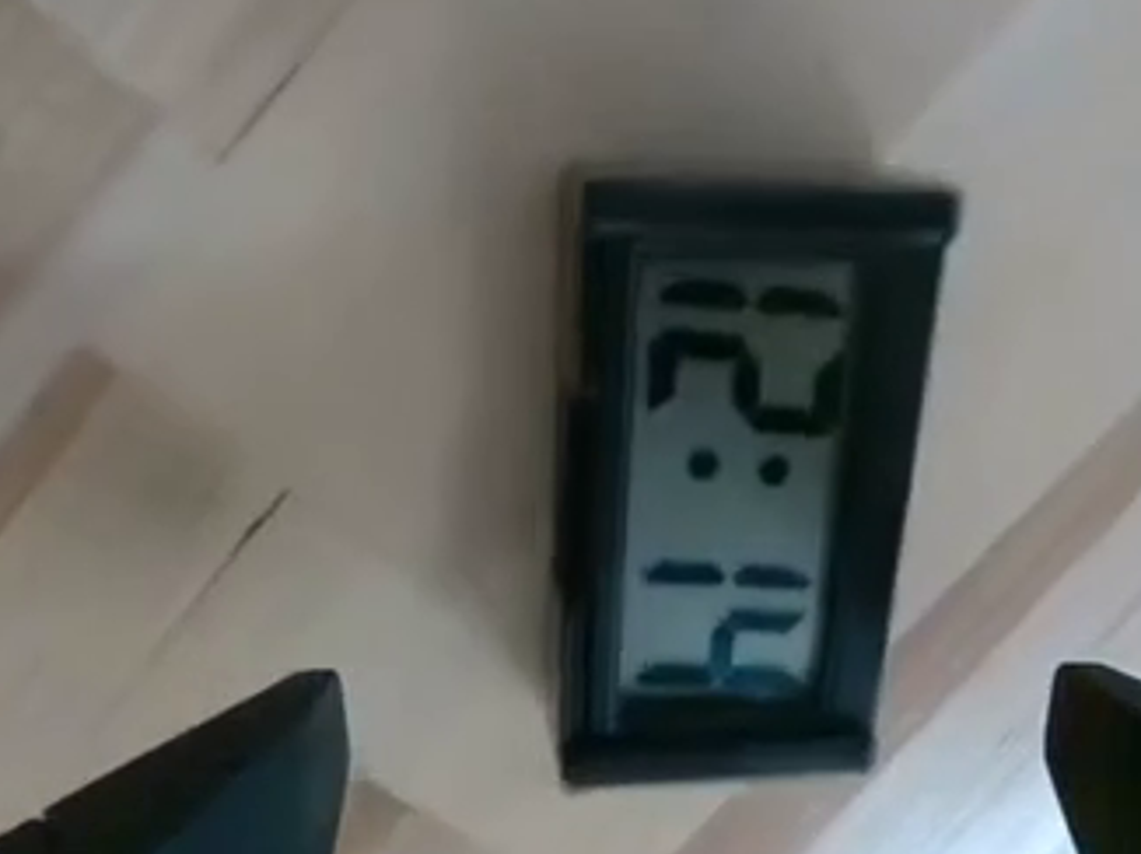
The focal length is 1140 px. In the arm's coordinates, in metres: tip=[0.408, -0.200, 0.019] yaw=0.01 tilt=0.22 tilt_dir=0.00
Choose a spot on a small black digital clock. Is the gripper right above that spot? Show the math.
Small black digital clock: at (740, 484)
Spot straight below the gripper: (703, 671)
Offset right in the image ≈ 0.003 m
Offset up in the image ≈ 0.020 m
Image right, in the arm's axes = (cos(yaw), sin(yaw)) = (cos(0.01), sin(0.01)) = (1.000, 0.010)
Image up, in the arm's axes = (-sin(yaw), cos(yaw)) = (-0.010, 1.000)
Move = offset right · image right + offset up · image up = 0.003 · (1.000, 0.010) + 0.020 · (-0.010, 1.000) = (0.003, 0.020) m
Goal = tip + move = (0.408, -0.200) + (0.003, 0.020) = (0.411, -0.180) m
Distance to move = √(0.003² + 0.020²) = 0.02022 m
Lined up (within 0.02 m)? 0.02022 ≥ 0.02, so no
